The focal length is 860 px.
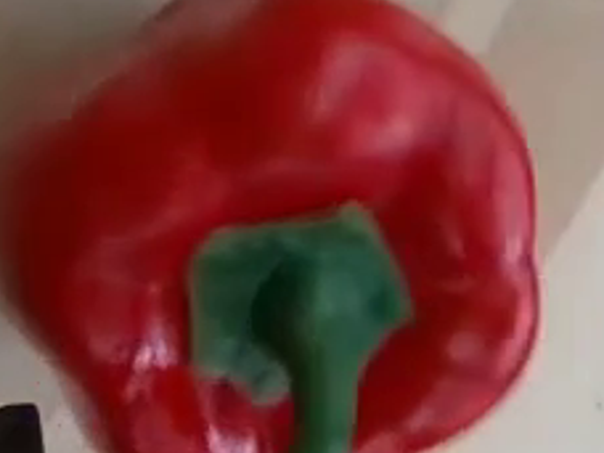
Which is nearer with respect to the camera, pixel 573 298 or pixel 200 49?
pixel 200 49

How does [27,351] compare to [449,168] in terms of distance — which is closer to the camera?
[449,168]

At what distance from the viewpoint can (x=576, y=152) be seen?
0.217 meters

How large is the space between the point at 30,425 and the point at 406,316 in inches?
1.96

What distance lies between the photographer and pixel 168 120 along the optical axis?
10.3 cm

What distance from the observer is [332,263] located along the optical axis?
4.15 inches

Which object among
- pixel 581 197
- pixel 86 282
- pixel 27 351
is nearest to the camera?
pixel 86 282

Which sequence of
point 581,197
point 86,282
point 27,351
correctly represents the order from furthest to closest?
point 581,197
point 27,351
point 86,282

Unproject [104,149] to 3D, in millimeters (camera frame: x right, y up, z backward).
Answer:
(-24, 9, -103)

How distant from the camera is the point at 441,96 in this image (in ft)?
0.359

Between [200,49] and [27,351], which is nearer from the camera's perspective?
[200,49]

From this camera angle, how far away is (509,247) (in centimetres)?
11.5

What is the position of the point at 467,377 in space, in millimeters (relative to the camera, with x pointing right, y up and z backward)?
(23, -21, -117)

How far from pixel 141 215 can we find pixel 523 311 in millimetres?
53

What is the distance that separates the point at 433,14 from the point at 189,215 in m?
0.108

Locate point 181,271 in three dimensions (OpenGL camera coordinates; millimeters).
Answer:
(-15, -6, -103)

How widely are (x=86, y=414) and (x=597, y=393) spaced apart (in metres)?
0.169

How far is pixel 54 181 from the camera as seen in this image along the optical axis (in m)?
0.105

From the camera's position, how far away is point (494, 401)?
4.73 inches

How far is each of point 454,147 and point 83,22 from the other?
8.3 cm

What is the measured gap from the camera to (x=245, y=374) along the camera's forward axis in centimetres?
10.8

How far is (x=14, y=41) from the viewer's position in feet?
0.512

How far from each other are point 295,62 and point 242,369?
3.8 centimetres
